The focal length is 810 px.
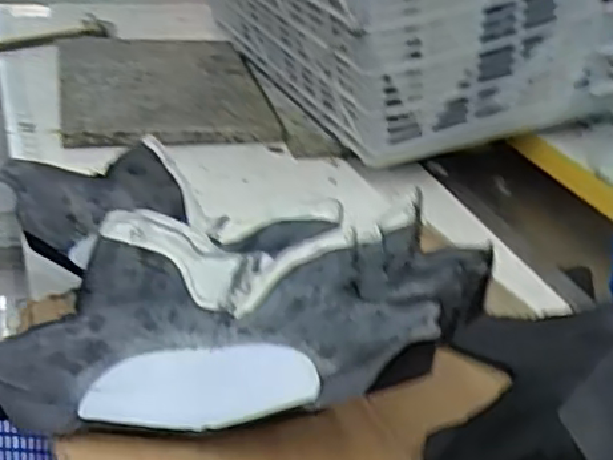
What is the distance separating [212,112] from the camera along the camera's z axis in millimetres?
1126

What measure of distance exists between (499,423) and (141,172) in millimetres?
402

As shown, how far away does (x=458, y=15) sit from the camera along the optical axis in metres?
0.913

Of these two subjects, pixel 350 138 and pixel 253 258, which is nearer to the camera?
pixel 253 258

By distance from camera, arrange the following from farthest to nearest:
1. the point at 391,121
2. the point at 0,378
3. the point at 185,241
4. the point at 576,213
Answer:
the point at 576,213 > the point at 391,121 > the point at 185,241 > the point at 0,378

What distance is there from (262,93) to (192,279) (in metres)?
0.579

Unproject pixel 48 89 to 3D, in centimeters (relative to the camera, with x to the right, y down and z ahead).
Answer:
(-36.4, -19.8, 115.8)

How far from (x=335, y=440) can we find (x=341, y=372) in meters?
0.107

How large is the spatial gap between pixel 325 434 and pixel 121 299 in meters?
0.201

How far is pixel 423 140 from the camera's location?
0.999 m

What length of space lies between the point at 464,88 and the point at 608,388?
0.543m

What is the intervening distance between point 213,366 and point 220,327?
1.68 inches

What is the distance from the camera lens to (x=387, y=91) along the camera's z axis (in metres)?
0.947

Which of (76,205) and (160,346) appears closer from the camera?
(160,346)

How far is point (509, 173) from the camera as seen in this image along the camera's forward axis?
3.712 ft

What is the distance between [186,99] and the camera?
3.819ft

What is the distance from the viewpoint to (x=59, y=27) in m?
1.492

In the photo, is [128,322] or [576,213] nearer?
[128,322]

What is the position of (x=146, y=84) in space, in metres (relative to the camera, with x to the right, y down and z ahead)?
(-0.232, -0.212, 1.189)

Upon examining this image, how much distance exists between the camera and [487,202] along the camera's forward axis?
1.123 m

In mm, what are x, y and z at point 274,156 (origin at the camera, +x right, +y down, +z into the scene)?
(-43, -99, 1089)

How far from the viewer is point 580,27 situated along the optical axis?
3.166 ft

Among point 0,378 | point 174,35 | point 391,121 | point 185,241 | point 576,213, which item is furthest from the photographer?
point 174,35
